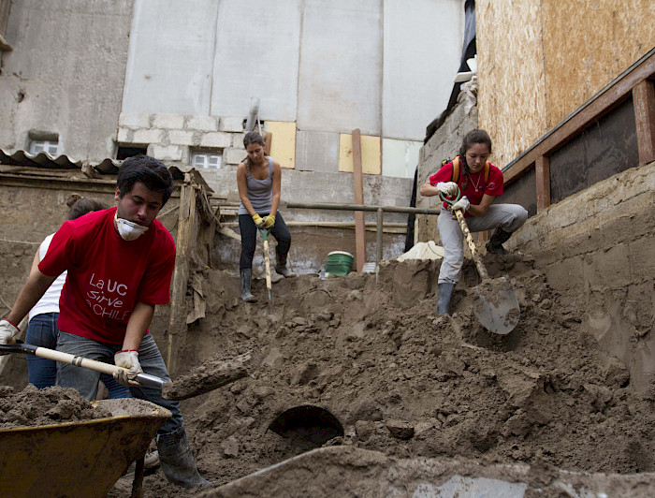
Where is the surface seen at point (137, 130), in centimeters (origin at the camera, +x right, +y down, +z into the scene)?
(-316, -196, 848)

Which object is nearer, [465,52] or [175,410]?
[175,410]

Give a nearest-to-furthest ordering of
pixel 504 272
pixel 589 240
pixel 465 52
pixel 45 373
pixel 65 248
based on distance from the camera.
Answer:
pixel 65 248 → pixel 45 373 → pixel 589 240 → pixel 504 272 → pixel 465 52

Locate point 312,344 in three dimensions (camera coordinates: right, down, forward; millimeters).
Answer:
(-138, 851, 4582)

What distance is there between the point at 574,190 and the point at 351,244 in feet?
13.8

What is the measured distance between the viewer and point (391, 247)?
325 inches

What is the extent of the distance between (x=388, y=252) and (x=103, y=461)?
261 inches

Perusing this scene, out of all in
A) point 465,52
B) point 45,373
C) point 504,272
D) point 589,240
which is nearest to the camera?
point 45,373

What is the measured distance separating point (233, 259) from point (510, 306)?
15.9 feet

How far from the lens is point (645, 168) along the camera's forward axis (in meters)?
3.30

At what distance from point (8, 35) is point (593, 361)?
9.81 m

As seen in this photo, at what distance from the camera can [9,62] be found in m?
8.52

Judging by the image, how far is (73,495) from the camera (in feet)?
5.93

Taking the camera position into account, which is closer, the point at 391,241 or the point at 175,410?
the point at 175,410

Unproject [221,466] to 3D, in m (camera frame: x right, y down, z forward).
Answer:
(-0.64, 1.32, 3.10)

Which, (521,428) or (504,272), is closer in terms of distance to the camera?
(521,428)

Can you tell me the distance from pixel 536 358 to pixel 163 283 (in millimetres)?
2475

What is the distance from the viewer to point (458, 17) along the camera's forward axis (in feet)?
31.4

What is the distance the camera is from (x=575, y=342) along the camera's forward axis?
356 cm

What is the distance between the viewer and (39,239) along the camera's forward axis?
5492 millimetres

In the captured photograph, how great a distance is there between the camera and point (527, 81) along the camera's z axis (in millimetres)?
5164

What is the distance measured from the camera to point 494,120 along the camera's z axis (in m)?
5.86

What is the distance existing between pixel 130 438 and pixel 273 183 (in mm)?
3966
